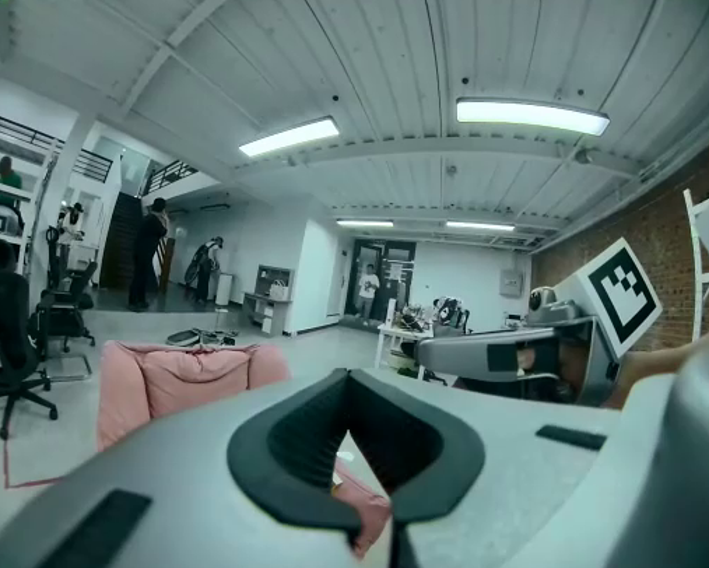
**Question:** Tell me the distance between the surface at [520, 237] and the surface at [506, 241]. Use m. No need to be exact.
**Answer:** about 0.5 metres

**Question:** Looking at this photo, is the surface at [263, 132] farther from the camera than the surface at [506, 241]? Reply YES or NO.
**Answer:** NO

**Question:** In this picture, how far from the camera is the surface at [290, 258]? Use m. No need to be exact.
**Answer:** about 4.0 metres

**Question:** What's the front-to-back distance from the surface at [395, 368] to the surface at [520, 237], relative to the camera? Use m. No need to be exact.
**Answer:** about 0.8 metres

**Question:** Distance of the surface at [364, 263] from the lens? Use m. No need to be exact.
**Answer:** about 5.4 metres

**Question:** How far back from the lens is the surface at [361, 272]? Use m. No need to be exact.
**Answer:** about 5.4 metres

